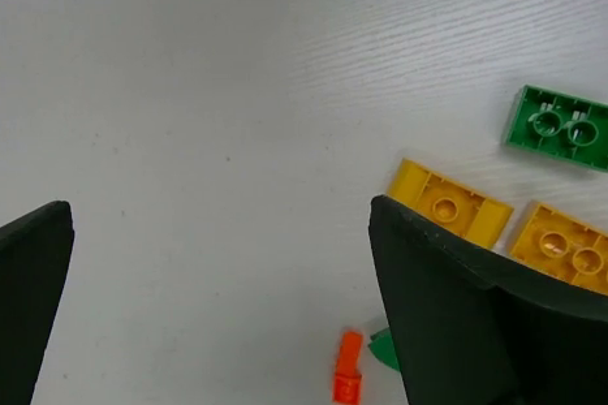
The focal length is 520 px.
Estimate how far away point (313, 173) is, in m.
0.32
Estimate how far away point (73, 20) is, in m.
0.38
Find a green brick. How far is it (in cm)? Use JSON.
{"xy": [564, 126], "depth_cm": 25.6}
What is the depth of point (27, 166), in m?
0.39
